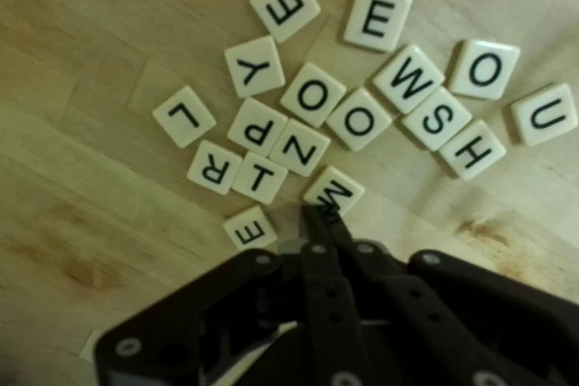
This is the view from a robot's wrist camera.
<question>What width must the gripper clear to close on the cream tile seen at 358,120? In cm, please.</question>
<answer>Around 1.9 cm across.</answer>
